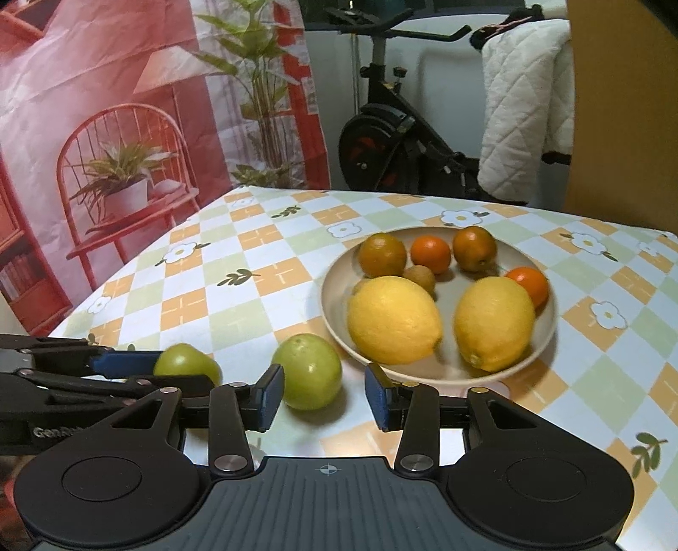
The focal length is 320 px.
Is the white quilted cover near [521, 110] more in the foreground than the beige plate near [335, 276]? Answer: no
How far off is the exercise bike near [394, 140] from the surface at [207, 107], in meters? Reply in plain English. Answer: approx 0.69m
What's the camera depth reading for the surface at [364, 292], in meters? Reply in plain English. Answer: 0.20m from the camera.
